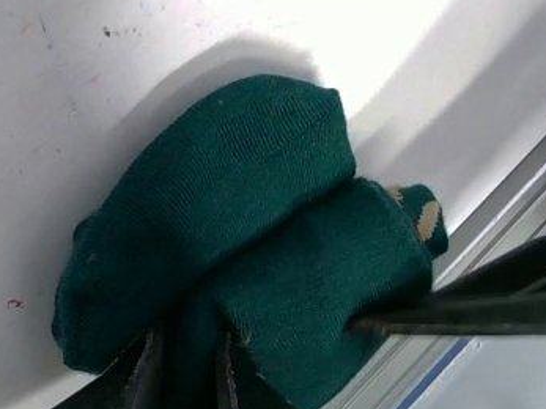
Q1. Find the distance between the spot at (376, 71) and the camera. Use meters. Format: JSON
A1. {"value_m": 0.165}

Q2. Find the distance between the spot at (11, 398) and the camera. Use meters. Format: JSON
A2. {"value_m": 0.129}

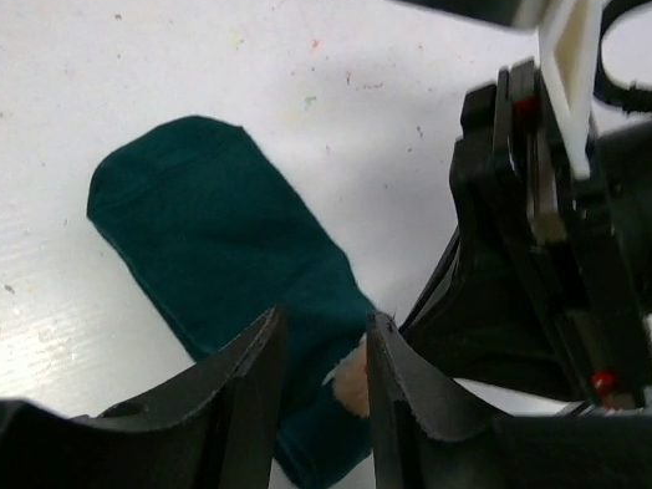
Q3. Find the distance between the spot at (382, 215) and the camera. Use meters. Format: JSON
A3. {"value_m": 0.266}

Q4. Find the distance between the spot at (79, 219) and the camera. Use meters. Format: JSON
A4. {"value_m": 0.212}

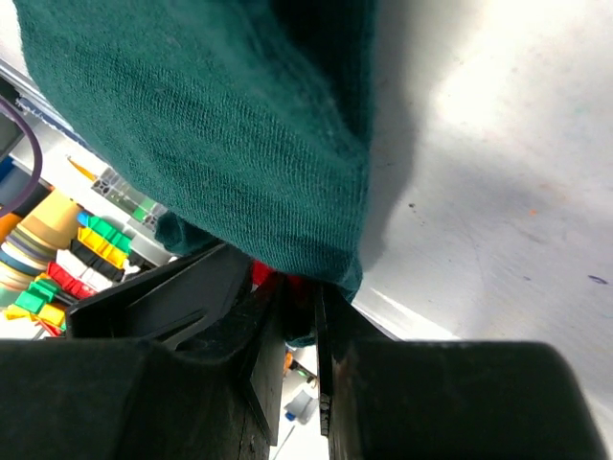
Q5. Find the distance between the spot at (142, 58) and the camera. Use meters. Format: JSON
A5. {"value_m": 0.068}

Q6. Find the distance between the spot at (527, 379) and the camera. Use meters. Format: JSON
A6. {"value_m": 0.032}

